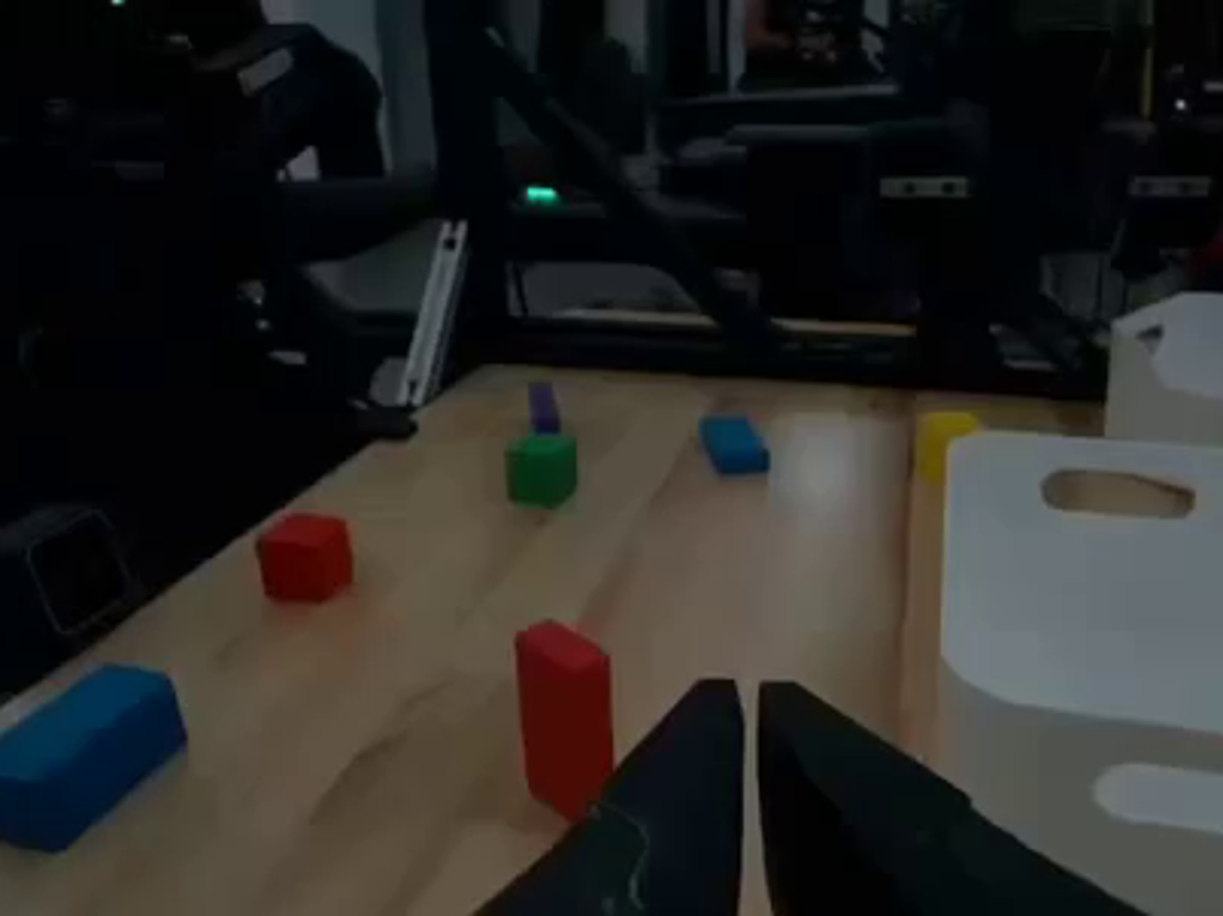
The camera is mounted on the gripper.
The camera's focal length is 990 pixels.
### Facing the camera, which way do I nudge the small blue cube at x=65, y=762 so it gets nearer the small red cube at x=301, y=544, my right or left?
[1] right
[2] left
[2]

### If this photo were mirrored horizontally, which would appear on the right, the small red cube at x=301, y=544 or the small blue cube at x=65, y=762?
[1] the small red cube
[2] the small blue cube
[2]

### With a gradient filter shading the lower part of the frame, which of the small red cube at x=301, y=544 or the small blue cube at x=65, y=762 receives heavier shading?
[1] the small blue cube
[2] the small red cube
[1]

